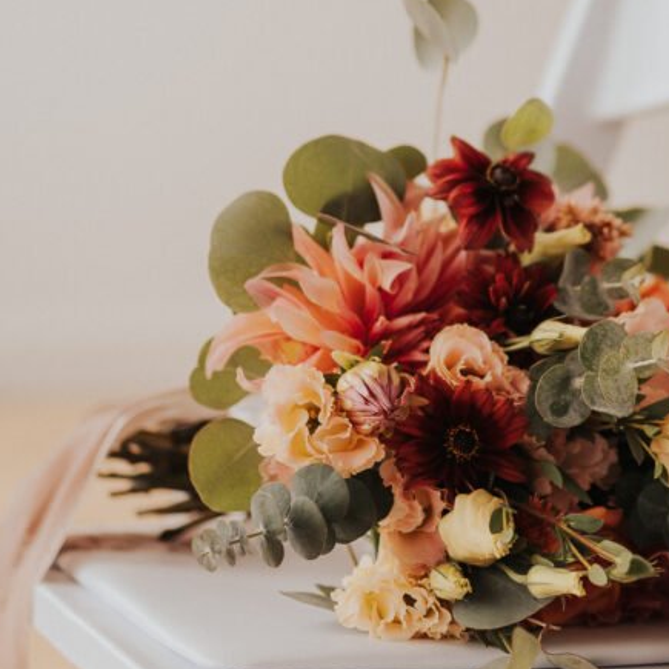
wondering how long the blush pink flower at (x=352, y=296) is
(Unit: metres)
close to 0.15 m
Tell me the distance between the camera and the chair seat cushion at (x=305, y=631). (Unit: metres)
It's 1.48 m away.
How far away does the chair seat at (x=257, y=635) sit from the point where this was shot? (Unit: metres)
That's 1.47 m.
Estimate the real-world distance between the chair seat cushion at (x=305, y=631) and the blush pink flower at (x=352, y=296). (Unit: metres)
~0.19 m
